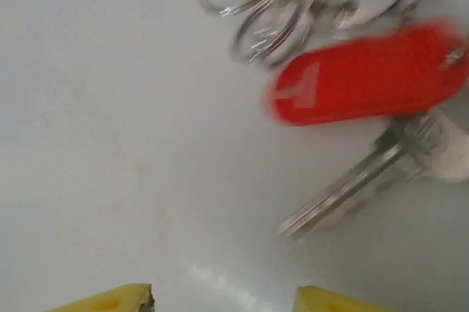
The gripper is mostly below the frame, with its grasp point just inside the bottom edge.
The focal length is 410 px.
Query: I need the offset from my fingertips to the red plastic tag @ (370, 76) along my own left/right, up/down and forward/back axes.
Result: Move 33 mm to the right, 48 mm up and 21 mm forward.
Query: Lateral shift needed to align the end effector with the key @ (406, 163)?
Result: 44 mm to the right to line up with the key @ (406, 163).
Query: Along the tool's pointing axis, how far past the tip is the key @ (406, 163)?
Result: About 18 mm, forward only.
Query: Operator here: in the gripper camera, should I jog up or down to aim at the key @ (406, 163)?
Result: It's up.
